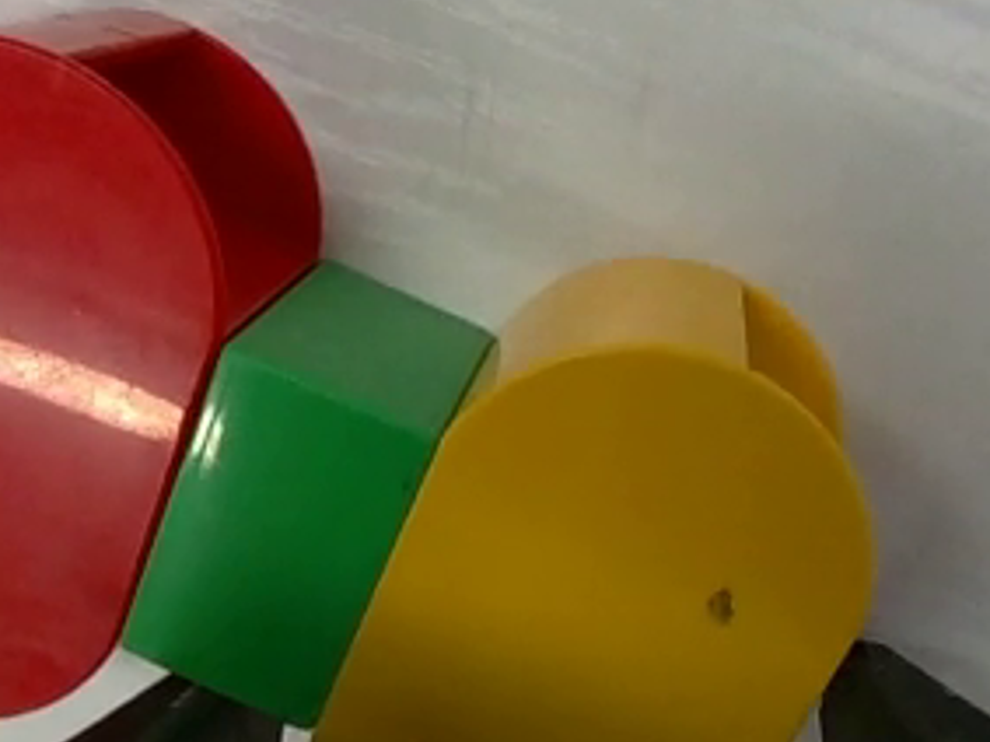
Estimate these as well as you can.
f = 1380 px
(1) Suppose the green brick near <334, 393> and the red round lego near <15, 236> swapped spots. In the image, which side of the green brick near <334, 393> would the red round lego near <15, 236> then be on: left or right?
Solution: right
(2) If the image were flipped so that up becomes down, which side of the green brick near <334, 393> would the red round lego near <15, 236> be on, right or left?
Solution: left
